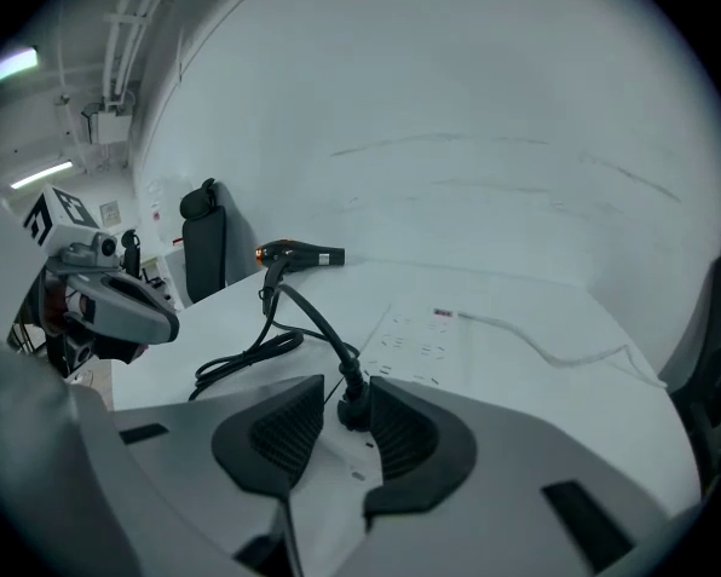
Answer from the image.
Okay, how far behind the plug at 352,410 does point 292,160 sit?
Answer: 37.6cm
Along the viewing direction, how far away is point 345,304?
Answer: 31.9cm
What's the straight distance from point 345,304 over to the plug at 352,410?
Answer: 21.3cm
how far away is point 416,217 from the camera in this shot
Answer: 42.6cm
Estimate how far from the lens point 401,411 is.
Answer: 7.7cm
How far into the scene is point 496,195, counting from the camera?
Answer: 32.7cm
